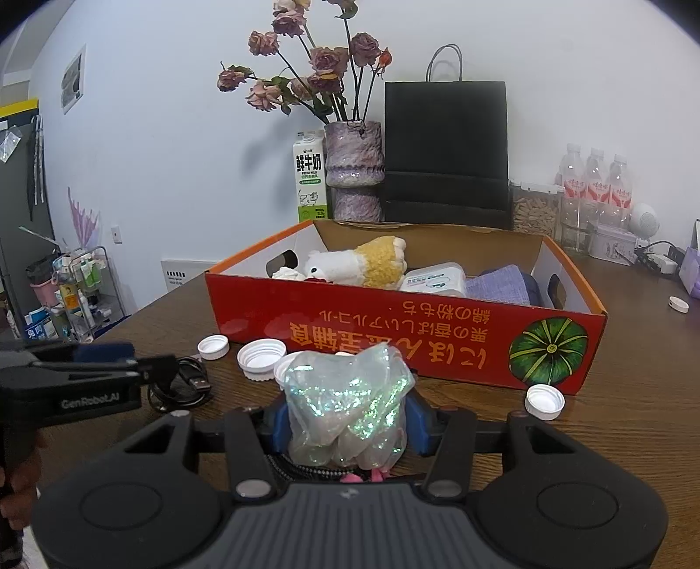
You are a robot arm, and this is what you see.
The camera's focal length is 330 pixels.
Would the plush toy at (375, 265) need a longer hook than the vase to pull it in to the camera? No.
Moving at the same steady speed straight from the camera, which could the gripper reach first, the plush toy or the vase? The plush toy.
For a loop over y counting down from height-1 in top-left-origin pixel coordinates, which is reached first, the plush toy or the vase? The plush toy.
